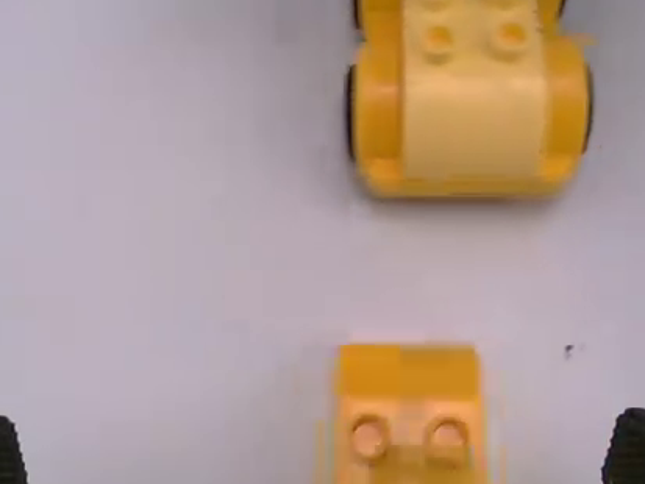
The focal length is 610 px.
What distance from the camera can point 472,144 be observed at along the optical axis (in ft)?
0.466

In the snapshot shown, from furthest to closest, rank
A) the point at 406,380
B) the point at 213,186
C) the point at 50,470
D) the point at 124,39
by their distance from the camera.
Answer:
1. the point at 124,39
2. the point at 213,186
3. the point at 50,470
4. the point at 406,380

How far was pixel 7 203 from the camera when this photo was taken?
0.186 metres

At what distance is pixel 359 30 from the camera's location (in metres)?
0.195

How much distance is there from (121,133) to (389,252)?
0.094 m

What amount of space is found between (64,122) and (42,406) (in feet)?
0.297

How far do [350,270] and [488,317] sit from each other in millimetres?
37

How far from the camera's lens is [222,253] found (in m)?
0.171

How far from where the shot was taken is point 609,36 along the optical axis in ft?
0.608

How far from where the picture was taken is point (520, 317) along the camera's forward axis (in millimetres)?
155

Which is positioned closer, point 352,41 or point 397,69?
point 397,69

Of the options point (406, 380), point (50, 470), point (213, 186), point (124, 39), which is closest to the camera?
point (406, 380)

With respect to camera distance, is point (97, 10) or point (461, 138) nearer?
point (461, 138)

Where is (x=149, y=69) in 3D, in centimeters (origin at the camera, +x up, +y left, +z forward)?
(5.7, 5.8, 20.0)

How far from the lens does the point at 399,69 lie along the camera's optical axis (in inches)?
5.85

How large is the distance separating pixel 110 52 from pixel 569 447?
18.3cm

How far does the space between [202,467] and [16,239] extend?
3.51 inches

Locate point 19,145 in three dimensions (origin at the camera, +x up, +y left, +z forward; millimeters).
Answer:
(31, 98, 194)

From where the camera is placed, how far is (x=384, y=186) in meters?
0.156

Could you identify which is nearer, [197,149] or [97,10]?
[197,149]

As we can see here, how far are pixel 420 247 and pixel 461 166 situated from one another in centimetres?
2.8

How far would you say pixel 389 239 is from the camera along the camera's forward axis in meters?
0.167

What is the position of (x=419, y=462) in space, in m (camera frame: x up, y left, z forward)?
(-0.044, -0.019, 0.123)
